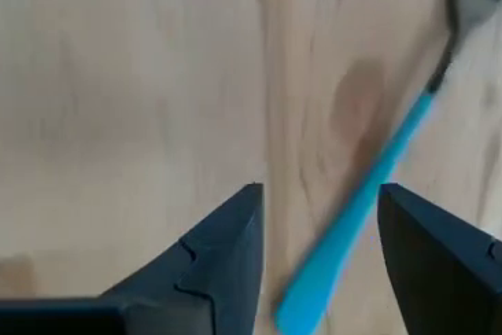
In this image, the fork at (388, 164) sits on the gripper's right.
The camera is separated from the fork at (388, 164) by 14.2 centimetres.
